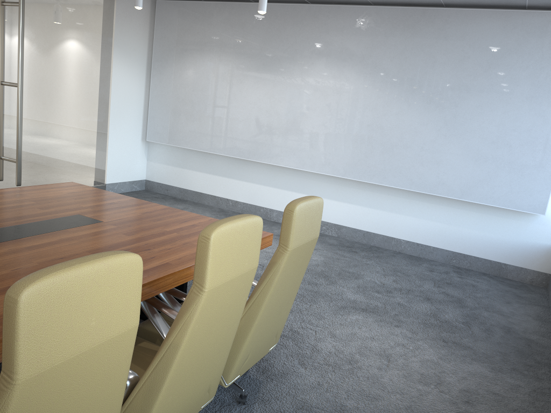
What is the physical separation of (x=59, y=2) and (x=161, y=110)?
7.76 ft

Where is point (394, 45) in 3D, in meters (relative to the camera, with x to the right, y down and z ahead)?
(1.66, -2.24, 6.65)

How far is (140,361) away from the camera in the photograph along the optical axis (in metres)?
2.61

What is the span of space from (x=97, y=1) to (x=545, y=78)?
256 inches

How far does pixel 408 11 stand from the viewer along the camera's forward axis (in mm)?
6508

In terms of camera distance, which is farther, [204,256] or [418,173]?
[418,173]

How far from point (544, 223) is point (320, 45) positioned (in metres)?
3.99

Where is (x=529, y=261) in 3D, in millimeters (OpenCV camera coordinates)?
(3419, 735, 6418)

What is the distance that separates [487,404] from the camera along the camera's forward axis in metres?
3.44

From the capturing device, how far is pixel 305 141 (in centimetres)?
743

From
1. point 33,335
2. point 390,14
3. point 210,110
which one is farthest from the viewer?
point 210,110

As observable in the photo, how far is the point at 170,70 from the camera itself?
331 inches

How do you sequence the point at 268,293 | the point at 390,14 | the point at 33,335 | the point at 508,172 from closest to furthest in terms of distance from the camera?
the point at 33,335 → the point at 268,293 → the point at 508,172 → the point at 390,14

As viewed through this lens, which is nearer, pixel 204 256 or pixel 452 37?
pixel 204 256

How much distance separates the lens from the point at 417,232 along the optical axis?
704 centimetres

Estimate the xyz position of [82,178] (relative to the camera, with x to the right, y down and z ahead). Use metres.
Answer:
(-3.20, -0.46, 7.91)

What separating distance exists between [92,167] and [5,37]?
241 cm

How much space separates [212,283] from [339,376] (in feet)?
6.65

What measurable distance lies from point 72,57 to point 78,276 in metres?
6.94

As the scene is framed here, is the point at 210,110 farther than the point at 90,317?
Yes

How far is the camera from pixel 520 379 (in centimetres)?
385

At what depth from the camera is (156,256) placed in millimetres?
2967

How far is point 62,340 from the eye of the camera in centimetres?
128
